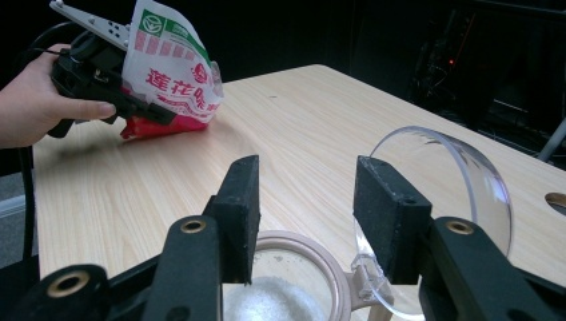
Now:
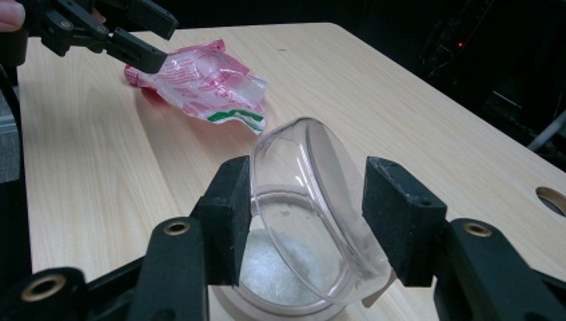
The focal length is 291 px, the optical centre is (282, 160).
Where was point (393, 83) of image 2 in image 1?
[383, 112]
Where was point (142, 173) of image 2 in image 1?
[146, 234]
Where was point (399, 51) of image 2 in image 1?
[392, 77]
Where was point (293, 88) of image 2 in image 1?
[285, 132]
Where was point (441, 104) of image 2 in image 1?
[433, 125]
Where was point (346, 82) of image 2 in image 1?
[337, 117]
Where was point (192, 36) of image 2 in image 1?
hidden
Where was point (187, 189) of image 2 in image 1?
hidden
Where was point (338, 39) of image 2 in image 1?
[325, 78]
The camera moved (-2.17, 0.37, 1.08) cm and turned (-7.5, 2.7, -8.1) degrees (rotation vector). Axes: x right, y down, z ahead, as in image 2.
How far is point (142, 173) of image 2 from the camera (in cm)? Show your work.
Match in image 1: (146, 234)
Lens distortion: small
Without the rotation = (146, 234) rotated by (7.5, -2.7, 8.1) degrees = (125, 175)
Shift in x = 125 − 142 = -17 px
Pixels from centre = 125 − 282 = -157 px
Depth = (focal length × move right − pixels from centre × move ahead) ÷ shift = (291 × (-2.17) − (-157) × 1.08) ÷ (-17) = (-631.47 − (-169.56)) ÷ (-17) = -461.91 ÷ (-17) = 27.2 cm
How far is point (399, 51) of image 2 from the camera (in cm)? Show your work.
Match in image 1: (392, 77)
Lens distortion: small
Without the rotation = (392, 77) rotated by (7.5, -2.7, 8.1) degrees = (395, 52)
Shift in x = 395 − 399 = -4 px, too small to triangulate
Depth by eye ≈ 149.8 cm
